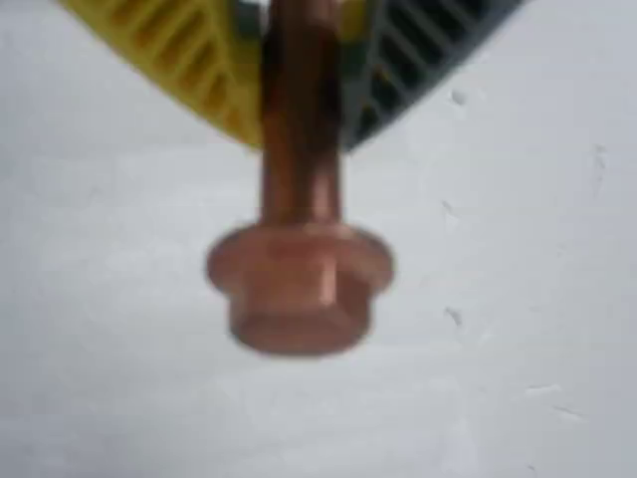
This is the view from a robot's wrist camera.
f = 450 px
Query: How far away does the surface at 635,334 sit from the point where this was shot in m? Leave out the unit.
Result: 0.223
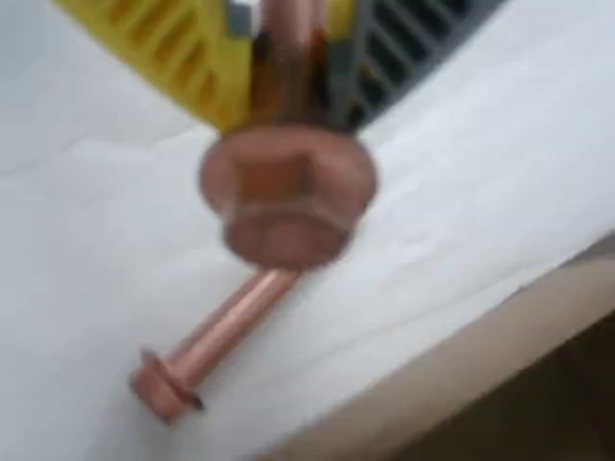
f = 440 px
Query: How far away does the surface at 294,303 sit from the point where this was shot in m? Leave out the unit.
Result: 0.239
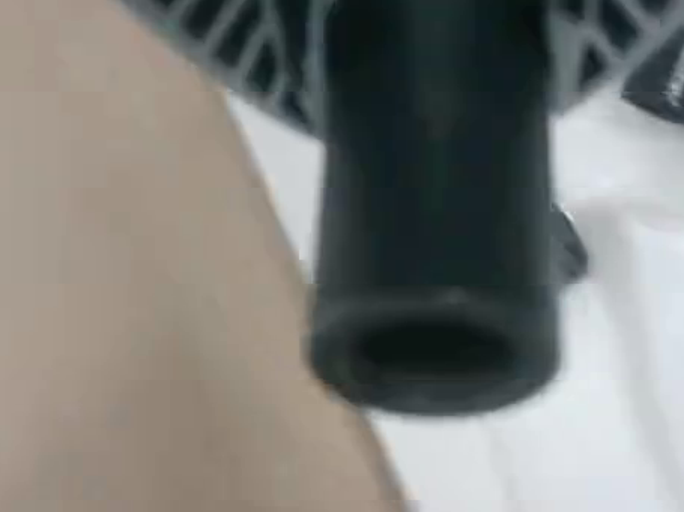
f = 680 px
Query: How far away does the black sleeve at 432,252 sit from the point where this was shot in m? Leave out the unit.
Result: 0.082
